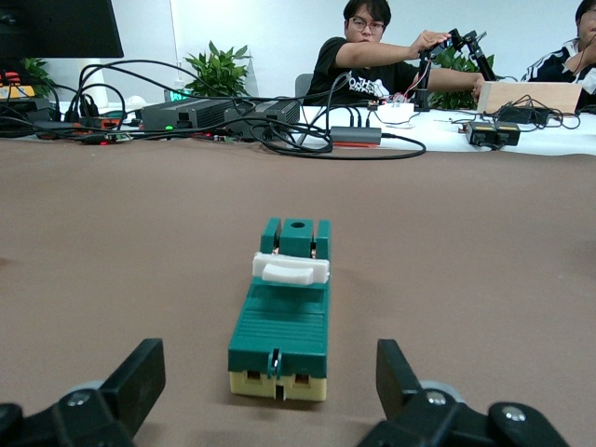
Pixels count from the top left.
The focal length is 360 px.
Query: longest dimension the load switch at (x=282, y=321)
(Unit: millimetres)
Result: 96
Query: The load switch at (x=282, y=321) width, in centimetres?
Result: 4.2
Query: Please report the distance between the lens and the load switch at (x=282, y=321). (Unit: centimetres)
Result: 16.9
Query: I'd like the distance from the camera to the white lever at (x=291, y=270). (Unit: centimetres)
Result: 17.4
